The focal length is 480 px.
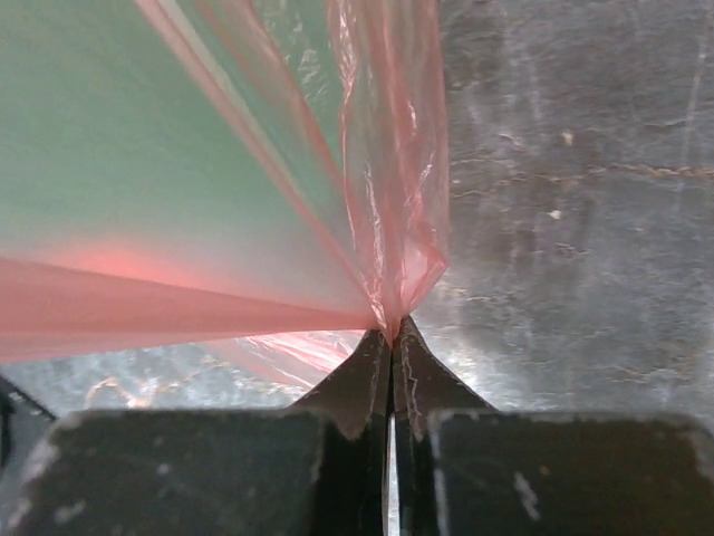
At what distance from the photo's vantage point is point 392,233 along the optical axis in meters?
0.156

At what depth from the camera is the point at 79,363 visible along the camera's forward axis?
33.5 cm

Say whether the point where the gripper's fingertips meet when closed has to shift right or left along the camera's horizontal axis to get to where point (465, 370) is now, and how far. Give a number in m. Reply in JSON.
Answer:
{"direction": "right", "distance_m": 0.028}

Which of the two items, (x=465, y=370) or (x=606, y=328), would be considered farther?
(x=465, y=370)

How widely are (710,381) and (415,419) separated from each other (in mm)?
108

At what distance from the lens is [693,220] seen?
5.01 inches

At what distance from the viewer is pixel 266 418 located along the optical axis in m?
0.034

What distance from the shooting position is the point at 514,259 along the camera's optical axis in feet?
0.519

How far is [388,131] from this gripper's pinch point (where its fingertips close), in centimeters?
6.2

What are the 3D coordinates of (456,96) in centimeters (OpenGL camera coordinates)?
(3.5, 6.0, -16.7)

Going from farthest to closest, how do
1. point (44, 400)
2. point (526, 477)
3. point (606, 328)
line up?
point (44, 400) > point (606, 328) > point (526, 477)

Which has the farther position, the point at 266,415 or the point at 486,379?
the point at 486,379

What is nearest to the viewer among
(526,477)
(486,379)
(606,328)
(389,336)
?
(526,477)

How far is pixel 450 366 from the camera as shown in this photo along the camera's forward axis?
17.5cm

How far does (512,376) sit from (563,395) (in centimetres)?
1.8

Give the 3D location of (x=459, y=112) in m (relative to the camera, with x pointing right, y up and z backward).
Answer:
(0.036, 0.055, -0.167)

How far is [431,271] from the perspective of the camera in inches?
6.55

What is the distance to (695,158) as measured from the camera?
12.6 centimetres

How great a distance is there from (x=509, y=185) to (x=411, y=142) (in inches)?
1.41

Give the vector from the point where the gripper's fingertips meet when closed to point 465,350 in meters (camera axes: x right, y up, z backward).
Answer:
(0.028, -0.012, -0.022)

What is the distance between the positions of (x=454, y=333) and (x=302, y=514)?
0.487 ft

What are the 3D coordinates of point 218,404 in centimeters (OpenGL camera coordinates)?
(-7.0, -7.0, -25.3)

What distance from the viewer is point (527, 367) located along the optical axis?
15.8 cm

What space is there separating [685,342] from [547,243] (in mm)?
49

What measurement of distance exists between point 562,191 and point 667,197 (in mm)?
30

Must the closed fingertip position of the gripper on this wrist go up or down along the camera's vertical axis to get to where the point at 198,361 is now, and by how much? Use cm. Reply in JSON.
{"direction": "down", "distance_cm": 3.2}

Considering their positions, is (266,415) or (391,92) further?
(391,92)
